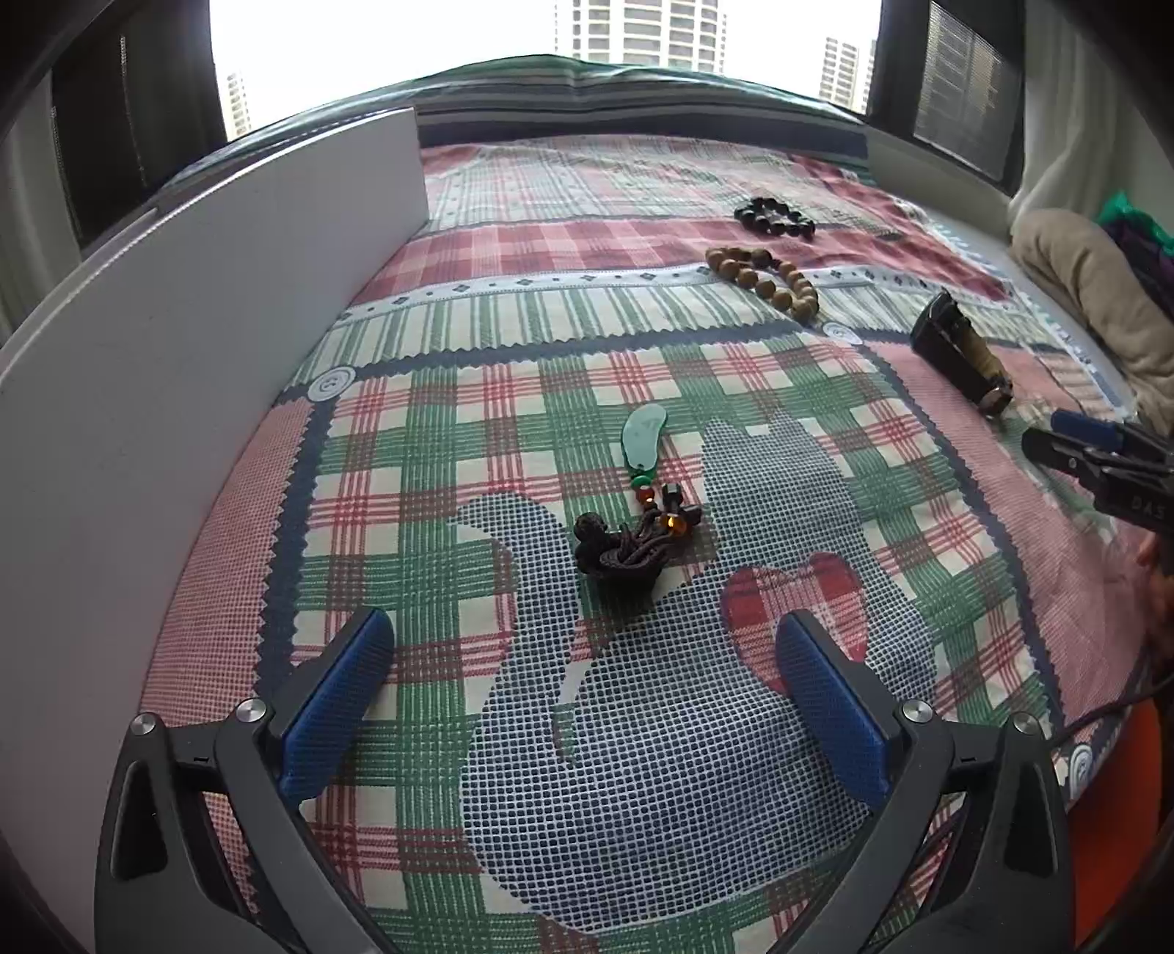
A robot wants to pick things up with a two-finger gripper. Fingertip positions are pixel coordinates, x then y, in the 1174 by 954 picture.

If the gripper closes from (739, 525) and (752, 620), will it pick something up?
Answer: No

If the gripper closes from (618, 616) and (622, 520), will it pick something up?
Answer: Yes

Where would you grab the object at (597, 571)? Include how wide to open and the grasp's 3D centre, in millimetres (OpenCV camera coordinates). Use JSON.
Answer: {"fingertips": [[614, 635], [624, 506]], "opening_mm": 37, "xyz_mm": [9, 20, 113]}

